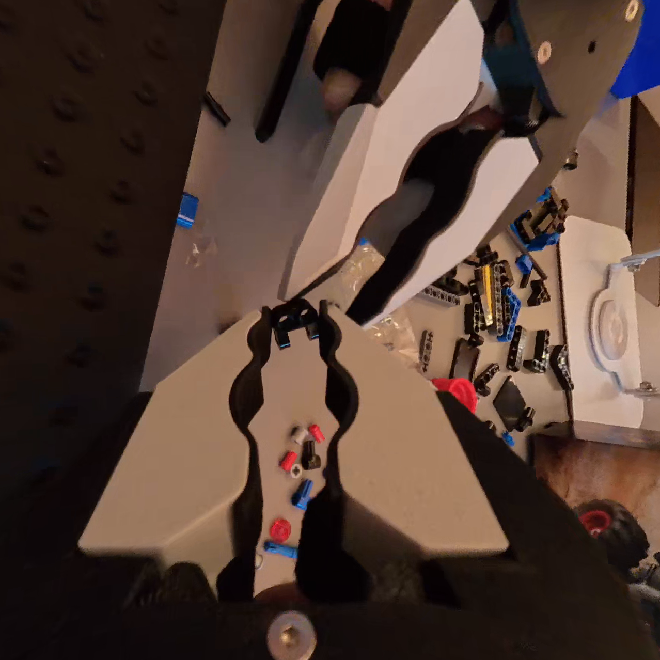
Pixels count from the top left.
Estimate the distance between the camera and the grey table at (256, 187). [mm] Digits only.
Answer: 218
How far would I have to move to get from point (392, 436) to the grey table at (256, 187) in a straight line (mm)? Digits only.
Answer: 173
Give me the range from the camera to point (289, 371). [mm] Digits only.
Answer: 220
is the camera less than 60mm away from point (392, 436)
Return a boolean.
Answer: False
